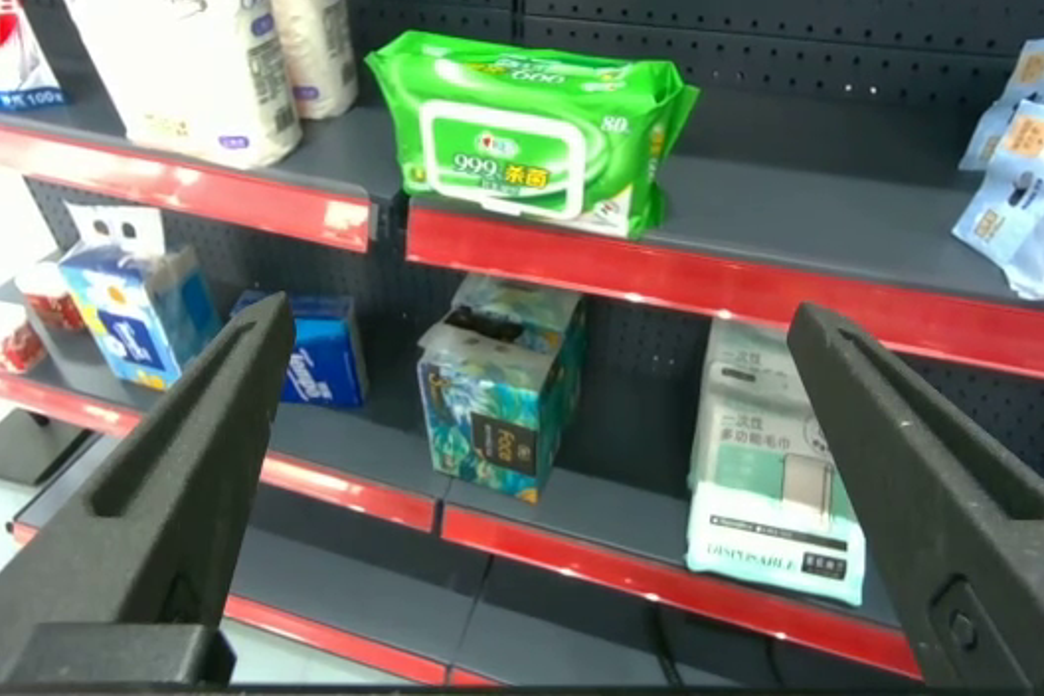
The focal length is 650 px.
- gripper opening for the green wipes pack: 11 cm
- real distance the teal box to the green wipes pack: 32 cm
- the green wipes pack end-to-end length: 20 cm
- distant one of the green wipes pack, the teal box: the teal box
